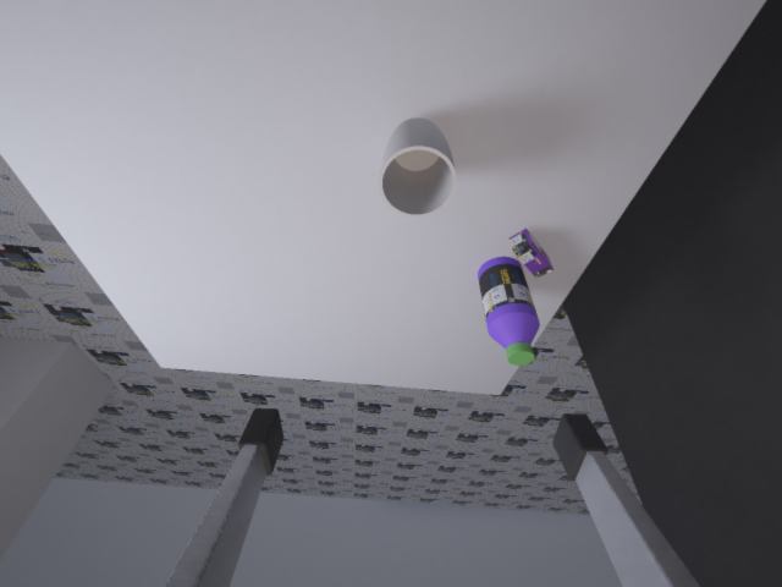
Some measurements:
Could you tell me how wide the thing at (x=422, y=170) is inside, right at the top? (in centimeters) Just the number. 6.6
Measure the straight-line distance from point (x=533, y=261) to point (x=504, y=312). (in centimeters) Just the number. 8.5
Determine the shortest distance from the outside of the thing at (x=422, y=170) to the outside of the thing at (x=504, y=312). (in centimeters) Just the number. 15.8
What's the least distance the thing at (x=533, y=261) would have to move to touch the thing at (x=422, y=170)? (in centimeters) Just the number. 14.2
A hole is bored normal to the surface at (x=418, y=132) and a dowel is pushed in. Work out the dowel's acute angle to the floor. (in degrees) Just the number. 3
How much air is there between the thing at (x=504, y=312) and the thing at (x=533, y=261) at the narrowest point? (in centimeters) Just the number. 1.1
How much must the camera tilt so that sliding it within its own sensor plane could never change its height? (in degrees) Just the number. 47
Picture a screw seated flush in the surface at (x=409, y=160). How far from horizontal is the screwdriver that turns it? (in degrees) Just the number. 90
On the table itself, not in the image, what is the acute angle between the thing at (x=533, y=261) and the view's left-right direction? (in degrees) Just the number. 47
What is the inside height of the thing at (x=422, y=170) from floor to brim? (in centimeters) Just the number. 7.9
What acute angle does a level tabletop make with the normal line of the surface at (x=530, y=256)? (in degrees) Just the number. 89
